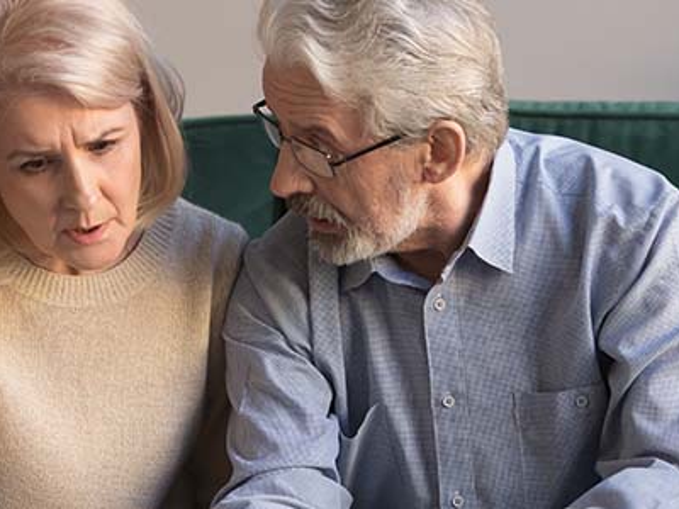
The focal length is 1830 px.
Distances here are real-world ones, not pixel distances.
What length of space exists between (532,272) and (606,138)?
1.15ft

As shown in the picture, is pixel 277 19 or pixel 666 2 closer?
pixel 277 19

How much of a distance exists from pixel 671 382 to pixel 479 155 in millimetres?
291

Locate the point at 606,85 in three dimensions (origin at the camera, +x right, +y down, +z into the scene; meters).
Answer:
(0.40, -0.25, 2.79)

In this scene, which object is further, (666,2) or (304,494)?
(666,2)

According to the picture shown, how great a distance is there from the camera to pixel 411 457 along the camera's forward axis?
6.11ft

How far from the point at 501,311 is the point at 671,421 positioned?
8.2 inches

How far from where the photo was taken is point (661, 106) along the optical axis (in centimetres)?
214

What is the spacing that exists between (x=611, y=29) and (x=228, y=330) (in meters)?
1.09

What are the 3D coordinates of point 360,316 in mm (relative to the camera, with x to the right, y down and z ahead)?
(22, 64, 1880)

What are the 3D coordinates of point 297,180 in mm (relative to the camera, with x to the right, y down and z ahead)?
(-40, -71, 1763)

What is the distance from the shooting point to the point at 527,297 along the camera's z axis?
1833mm

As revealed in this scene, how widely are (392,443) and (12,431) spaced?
1.27 feet

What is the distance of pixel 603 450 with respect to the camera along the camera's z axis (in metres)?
1.81

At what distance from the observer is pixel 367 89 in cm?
171

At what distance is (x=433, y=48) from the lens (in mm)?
1719

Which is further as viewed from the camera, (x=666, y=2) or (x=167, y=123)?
(x=666, y=2)

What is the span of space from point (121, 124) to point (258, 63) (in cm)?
113

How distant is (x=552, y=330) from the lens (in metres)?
1.82

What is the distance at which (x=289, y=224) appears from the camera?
1929mm

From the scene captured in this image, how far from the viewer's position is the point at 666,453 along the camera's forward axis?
5.67ft
